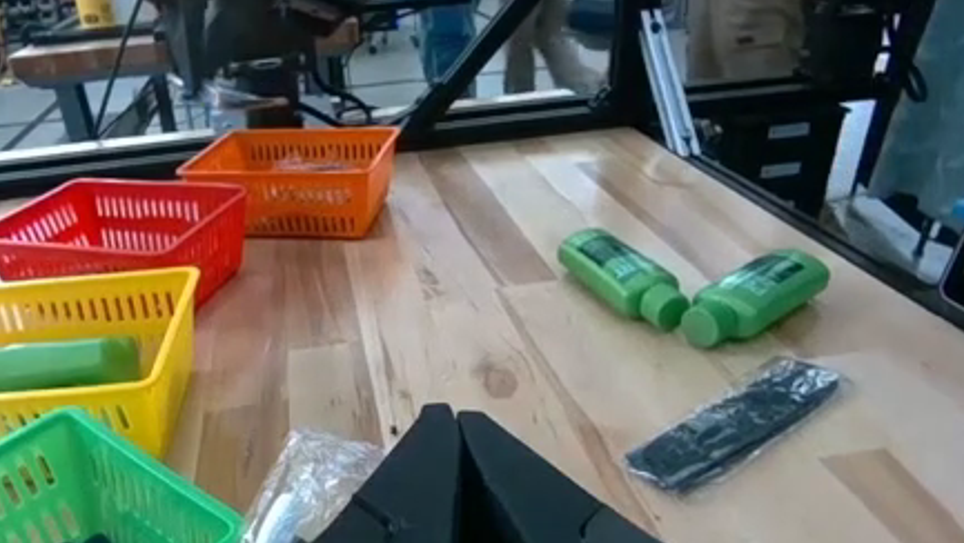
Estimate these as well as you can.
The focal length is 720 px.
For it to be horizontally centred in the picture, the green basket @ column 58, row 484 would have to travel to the right.
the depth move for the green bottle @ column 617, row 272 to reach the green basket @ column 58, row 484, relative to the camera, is closer
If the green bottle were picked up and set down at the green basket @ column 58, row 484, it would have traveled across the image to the left.
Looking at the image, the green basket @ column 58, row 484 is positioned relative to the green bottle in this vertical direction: down.
